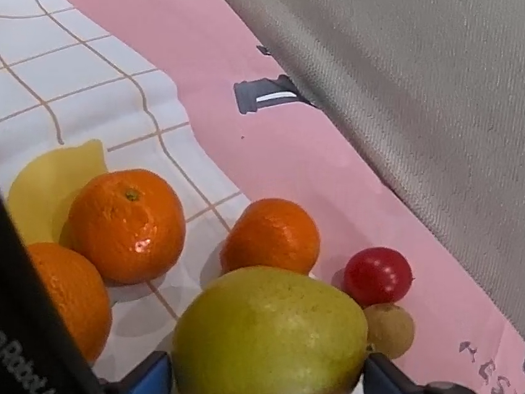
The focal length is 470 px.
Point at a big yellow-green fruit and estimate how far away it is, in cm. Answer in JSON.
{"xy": [270, 344], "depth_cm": 12.2}
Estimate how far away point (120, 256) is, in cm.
16.3
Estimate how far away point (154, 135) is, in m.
0.22
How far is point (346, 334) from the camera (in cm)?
13.2
